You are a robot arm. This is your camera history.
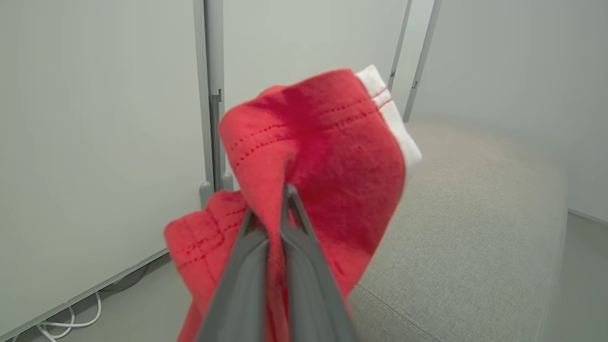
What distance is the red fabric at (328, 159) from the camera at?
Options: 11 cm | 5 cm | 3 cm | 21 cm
11 cm
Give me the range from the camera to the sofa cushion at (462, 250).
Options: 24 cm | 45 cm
45 cm
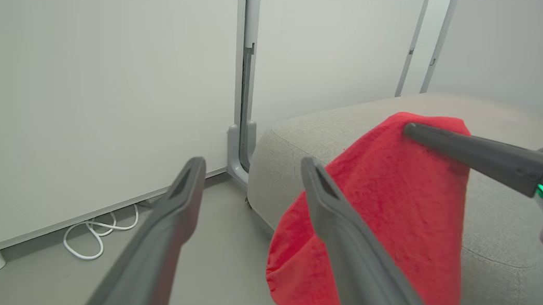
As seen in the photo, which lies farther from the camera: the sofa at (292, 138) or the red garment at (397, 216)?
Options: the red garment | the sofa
the sofa
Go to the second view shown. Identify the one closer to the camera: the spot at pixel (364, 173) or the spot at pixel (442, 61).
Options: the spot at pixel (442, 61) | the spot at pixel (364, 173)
the spot at pixel (364, 173)
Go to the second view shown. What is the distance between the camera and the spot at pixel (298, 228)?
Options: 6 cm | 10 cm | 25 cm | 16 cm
25 cm
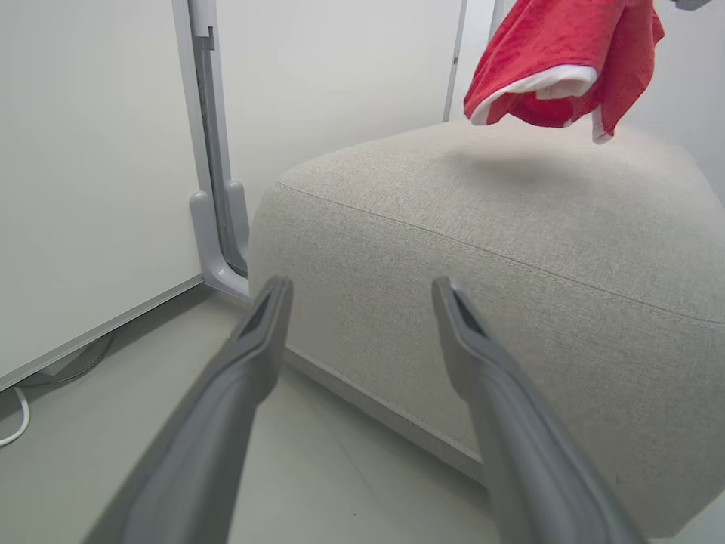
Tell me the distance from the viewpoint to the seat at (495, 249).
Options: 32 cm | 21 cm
32 cm
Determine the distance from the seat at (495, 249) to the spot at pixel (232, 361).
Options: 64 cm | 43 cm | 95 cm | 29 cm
29 cm
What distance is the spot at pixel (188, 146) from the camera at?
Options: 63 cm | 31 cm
63 cm
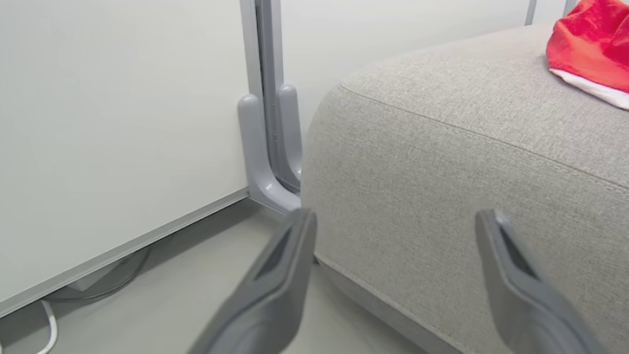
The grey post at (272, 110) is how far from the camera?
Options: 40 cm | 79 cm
79 cm
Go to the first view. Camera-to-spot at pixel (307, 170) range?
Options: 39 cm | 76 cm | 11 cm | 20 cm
11 cm
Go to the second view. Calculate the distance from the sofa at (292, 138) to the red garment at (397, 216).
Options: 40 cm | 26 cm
40 cm
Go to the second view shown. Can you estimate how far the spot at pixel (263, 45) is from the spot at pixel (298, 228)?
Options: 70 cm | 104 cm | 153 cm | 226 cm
70 cm
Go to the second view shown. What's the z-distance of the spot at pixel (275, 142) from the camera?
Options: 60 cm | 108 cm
60 cm
